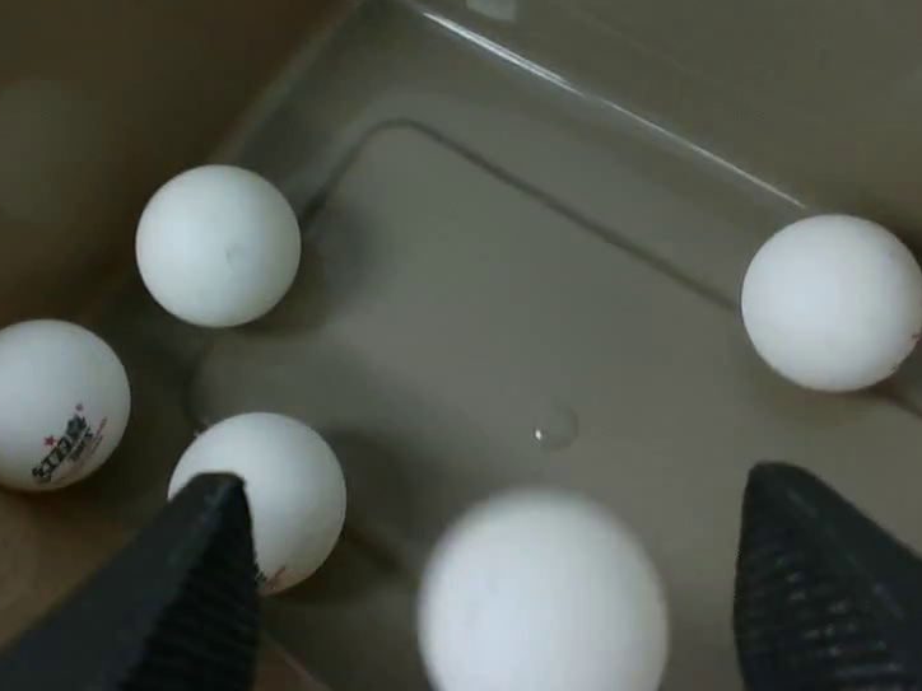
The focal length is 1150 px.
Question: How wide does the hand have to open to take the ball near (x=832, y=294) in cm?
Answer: 3.9 cm

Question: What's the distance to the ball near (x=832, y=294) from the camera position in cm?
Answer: 25.1 cm

